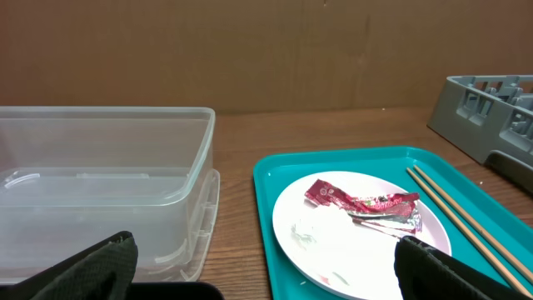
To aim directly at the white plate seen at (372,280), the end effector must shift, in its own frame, down.
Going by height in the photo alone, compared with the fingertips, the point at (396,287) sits lower.
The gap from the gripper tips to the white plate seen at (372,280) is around 21.0 centimeters.
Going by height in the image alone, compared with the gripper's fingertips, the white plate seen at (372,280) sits lower.
